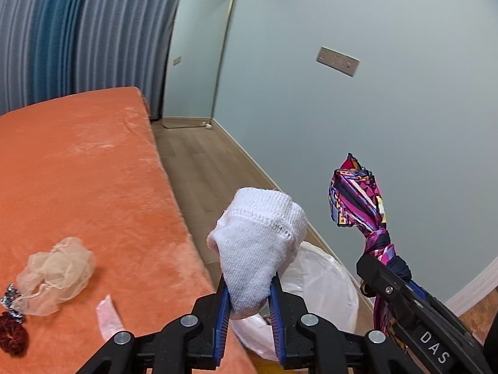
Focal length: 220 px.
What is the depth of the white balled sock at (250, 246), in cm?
11.0
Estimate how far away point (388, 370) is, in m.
0.046
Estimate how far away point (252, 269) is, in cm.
10.4
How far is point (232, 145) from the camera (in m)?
1.742
